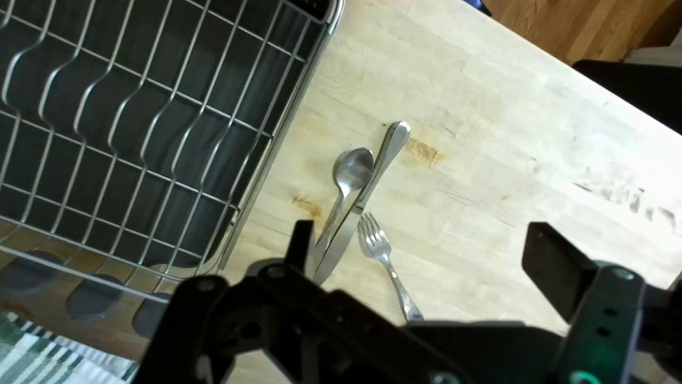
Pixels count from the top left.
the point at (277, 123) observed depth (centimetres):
41.1
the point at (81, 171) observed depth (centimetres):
40.5
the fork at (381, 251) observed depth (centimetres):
52.5
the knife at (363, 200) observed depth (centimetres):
50.2
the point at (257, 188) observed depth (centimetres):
35.9
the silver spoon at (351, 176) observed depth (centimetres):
47.7
